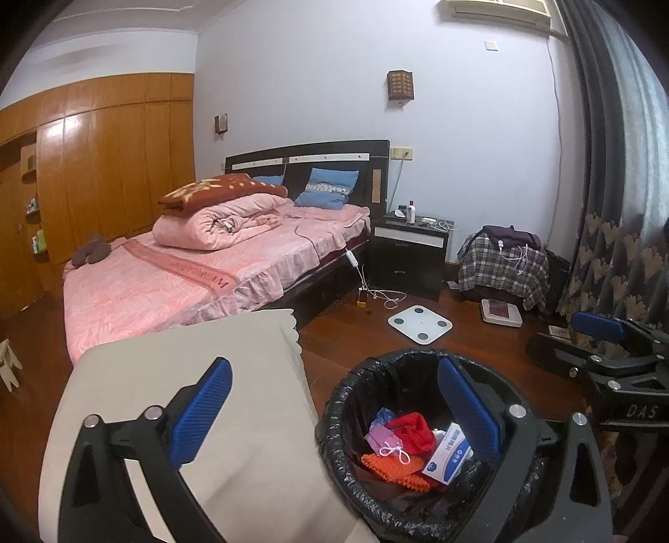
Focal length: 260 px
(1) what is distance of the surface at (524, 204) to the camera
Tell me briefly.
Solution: Around 1.33 m.
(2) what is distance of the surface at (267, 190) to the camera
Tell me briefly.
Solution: Around 1.41 m.
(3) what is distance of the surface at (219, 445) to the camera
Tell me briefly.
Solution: Around 0.29 m.
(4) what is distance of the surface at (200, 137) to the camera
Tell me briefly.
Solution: Around 2.69 m.
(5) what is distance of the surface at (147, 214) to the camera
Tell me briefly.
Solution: Around 2.56 m.
